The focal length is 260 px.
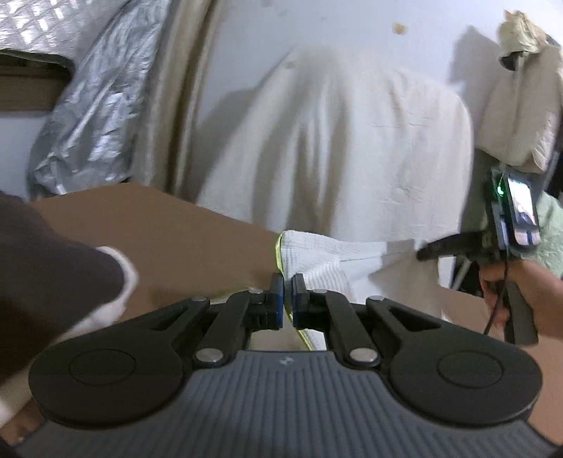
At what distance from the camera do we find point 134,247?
34.0cm

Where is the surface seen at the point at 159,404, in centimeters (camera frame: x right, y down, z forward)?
(-2.8, 3.9, 4.3)

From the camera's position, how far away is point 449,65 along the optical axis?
903 millimetres

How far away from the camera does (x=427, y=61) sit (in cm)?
92.7

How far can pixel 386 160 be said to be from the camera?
63.2cm

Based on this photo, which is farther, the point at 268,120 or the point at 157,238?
the point at 268,120

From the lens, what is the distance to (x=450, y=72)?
91.1 cm

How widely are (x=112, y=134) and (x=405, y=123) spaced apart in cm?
93.2

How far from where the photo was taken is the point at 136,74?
0.707 meters

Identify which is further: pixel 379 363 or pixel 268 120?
pixel 268 120

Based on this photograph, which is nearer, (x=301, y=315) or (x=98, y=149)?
(x=301, y=315)

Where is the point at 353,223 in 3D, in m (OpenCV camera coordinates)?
(0.162, -0.008, 0.614)

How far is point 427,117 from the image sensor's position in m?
0.654

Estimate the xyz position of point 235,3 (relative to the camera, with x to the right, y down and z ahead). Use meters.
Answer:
(-0.267, -1.206, 1.031)

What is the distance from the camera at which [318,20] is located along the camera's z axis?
3.226ft

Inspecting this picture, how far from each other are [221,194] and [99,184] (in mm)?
456

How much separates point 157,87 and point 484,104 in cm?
142.9

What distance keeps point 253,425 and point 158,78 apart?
1.038 meters

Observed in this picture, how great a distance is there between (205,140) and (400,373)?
1.249 meters

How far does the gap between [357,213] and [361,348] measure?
575mm

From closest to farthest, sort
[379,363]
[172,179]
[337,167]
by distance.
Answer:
[379,363] → [337,167] → [172,179]

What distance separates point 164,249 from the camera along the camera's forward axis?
362 mm

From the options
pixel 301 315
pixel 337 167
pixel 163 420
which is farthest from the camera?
pixel 337 167
